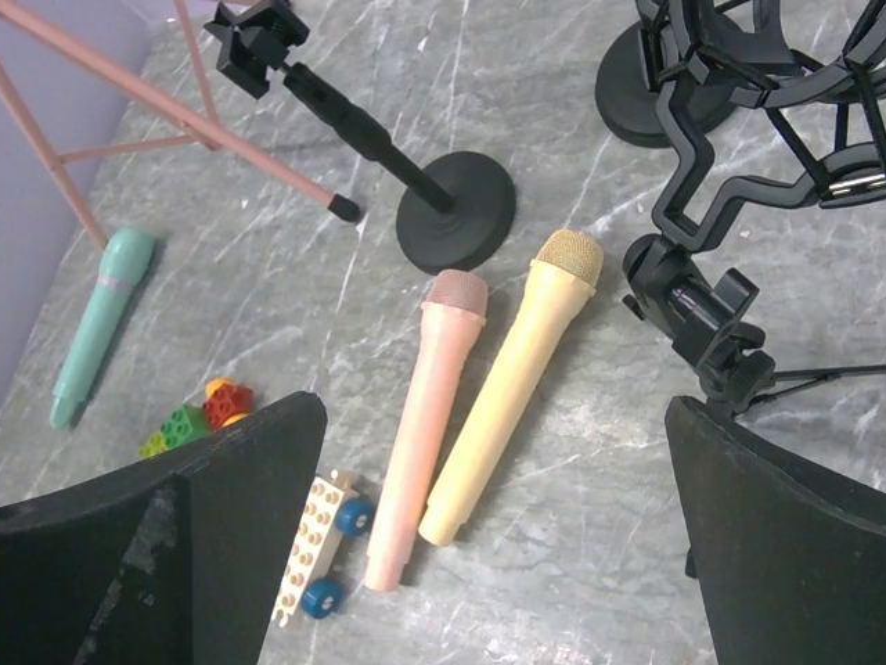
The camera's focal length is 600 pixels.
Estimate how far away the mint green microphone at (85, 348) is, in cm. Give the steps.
Actual size ≈ 23.8 cm
Opposite edges: (52, 425), (138, 230)
Size in pixels = √((138 − 52)² + (425 − 230)²) = 213 px
Distance = focal length × actual size ÷ size in pixels = 600 × 23.8 ÷ 213 = 67.0 cm
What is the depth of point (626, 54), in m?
0.462
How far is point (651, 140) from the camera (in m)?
0.442
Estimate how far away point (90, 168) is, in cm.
81.7
